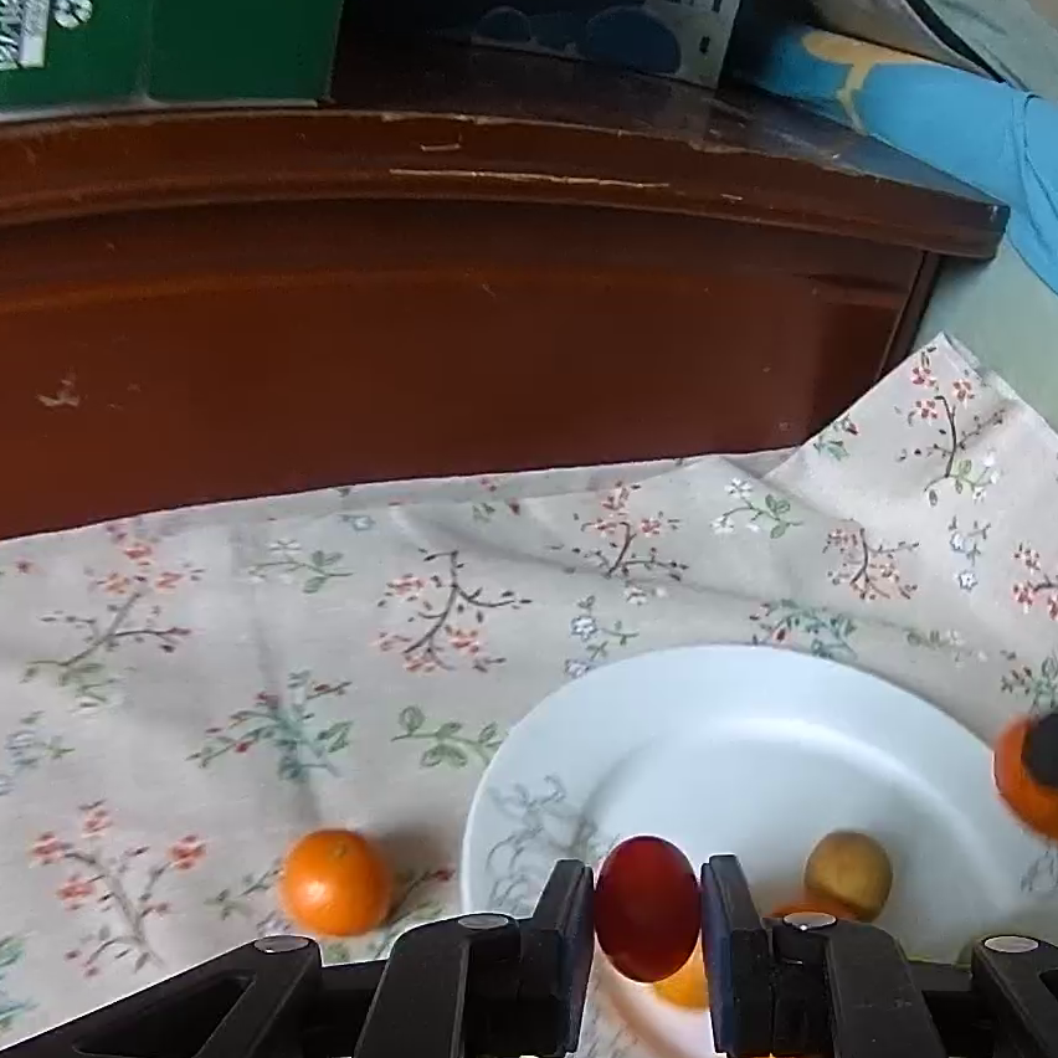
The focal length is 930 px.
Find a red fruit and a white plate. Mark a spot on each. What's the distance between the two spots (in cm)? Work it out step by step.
Red fruit: at (645, 909), depth ~ 14.1 cm
White plate: at (903, 707), depth ~ 33.6 cm
Difference in the image plane ~ 9.6 cm
Depth difference = 33.6 - 14.1 = 19.5 cm
Total distance = sqrt(difference in the image plane**2 + depth difference**2) = sqrt(9.6**2 + 19.5**2) = 21.7 cm
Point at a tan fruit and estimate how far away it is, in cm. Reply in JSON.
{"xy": [847, 876], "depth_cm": 25.6}
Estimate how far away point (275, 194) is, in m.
0.243
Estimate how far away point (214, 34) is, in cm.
20.1
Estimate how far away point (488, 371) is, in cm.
34.5
